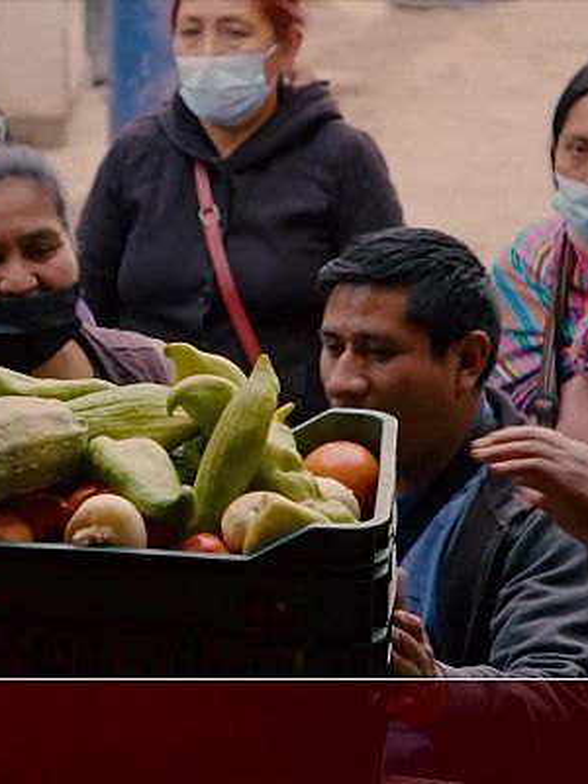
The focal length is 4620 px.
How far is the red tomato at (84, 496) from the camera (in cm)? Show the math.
Opposite edges: (67, 511), (104, 485)
Actual size ~ 4.5 cm
Size in pixels = sqrt((104 - 67)**2 + (511 - 485)**2) = 45 px
Depth = focal length * actual size / size in pixels = 4620 * 4.5 / 45 = 462.0 cm
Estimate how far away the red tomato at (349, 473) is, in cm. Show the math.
Opposite edges: (307, 453), (372, 509)
Actual size ~ 8.7 cm
Size in pixels = sqrt((372 - 307)**2 + (509 - 453)**2) = 86 px
Depth = focal length * actual size / size in pixels = 4620 * 8.7 / 86 = 467.4 cm
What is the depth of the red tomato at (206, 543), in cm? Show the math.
Opposite edges: (179, 544), (225, 544)
Actual size ~ 4.5 cm
Size in pixels = 225 - 179 = 46 px
Depth = focal length * actual size / size in pixels = 4620 * 4.5 / 46 = 452.0 cm
